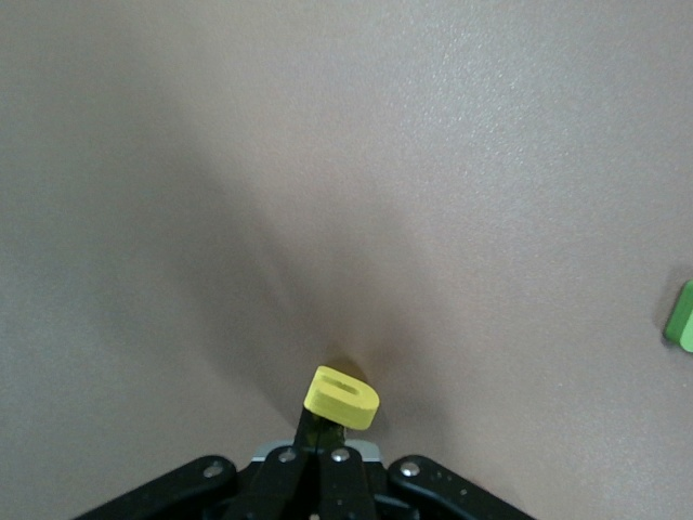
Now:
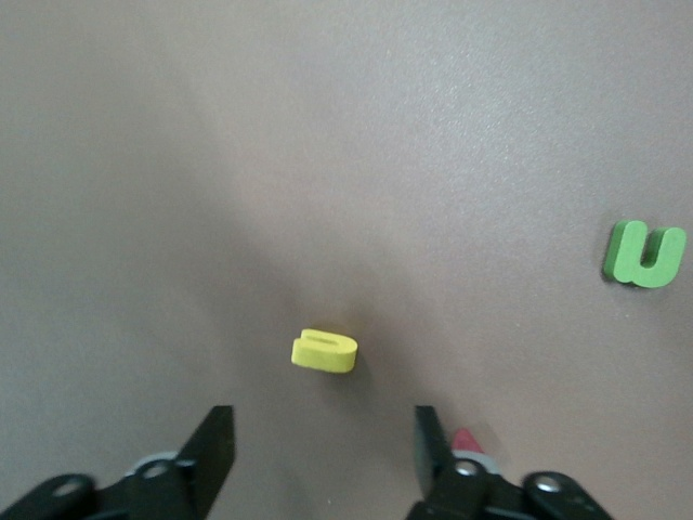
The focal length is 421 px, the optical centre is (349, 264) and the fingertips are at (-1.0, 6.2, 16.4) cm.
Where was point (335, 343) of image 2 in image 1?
[354, 392]
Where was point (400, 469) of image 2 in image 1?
out of view
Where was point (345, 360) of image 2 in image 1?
[366, 416]
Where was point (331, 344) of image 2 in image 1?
[350, 391]
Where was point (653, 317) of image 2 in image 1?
out of view
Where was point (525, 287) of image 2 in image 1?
[574, 343]
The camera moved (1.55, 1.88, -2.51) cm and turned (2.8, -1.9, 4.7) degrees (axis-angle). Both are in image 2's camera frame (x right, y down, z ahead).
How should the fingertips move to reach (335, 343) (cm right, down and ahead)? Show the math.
Same point in image 1: (354, 392)
Lens distortion: small
With the camera's turn undone = (354, 392) rotated by (-2.8, 1.9, -4.7) degrees = (380, 414)
Parallax in y = 414 - 343 = 71 px
Pixels from centre = 414 - 264 = 150 px
Depth = (focal length * move down - pixels from centre * move ahead) / parallax = (421 * 1.88 - 150 * (-2.51)) / 71 = (791.48 - (-376.5)) / 71 = 1167.98 / 71 = 16.5 cm
Right of the camera = (x - centre x) * depth / focal length = (335 - 349) * 16.5 / 421 = -0.5 cm
Down from the camera = (y - centre y) * depth / focal length = (343 - 264) * 16.5 / 421 = 3.1 cm
Offset = (right, down, depth) - fingertips = (-0.5, 3.1, 16.5) - (-1.0, 6.2, 16.4) = (0.5, -3.1, 0.1) cm
Between the fingers? no
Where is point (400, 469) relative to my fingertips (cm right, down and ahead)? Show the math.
Same point in image 1: out of view, so can't triangulate
Estimated depth: about 17.9 cm
Right of the camera = (x - centre x) * depth / focal length = (400 - 349) * 17.9 / 421 = 2.2 cm
Down from the camera = (y - centre y) * depth / focal length = (469 - 264) * 17.9 / 421 = 8.7 cm
Offset = (right, down, depth) - fingertips = (2.2, 8.7, 17.9) - (-1.0, 6.2, 16.4) = (3.2, 2.5, 1.5) cm
Between the fingers? no
